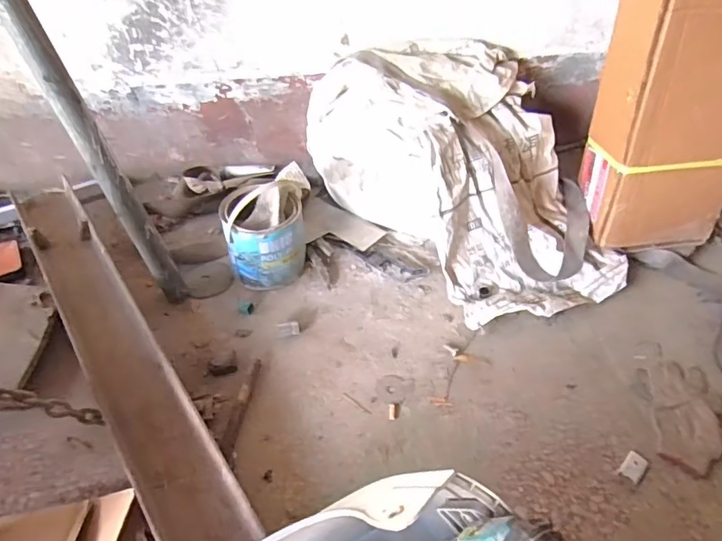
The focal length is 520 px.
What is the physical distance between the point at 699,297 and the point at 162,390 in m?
1.04

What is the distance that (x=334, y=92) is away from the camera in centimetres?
114.3

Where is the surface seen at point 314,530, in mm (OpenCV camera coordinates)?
(-54, 297, 588)

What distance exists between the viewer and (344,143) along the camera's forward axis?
44.46 inches

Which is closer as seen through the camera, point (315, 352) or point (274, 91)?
point (315, 352)

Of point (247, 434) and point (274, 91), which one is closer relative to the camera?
point (247, 434)

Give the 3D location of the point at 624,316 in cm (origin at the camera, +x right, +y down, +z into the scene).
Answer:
(52.5, 9.1, 102.5)

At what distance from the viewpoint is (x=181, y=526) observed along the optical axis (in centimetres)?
70.7

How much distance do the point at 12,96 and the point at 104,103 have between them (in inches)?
7.51

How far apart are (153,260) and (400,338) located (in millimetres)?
494

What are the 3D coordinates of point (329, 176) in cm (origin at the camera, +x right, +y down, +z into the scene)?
(-7.1, -20.8, 114.4)

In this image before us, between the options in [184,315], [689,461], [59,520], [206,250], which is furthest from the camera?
[206,250]

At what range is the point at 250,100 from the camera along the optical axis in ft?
4.01

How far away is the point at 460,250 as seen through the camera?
104.7cm

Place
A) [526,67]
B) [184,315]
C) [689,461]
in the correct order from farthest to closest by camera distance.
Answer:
1. [526,67]
2. [184,315]
3. [689,461]

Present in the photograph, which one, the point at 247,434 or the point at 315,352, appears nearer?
the point at 247,434

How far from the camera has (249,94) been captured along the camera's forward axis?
1212mm

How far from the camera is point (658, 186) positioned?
1.13 m

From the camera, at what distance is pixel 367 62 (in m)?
1.09

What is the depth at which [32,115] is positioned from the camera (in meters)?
1.17

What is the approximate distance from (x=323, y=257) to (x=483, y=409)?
46.5cm

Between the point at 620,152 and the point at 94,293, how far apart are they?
1.06 metres

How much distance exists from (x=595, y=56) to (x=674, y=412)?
2.901 ft
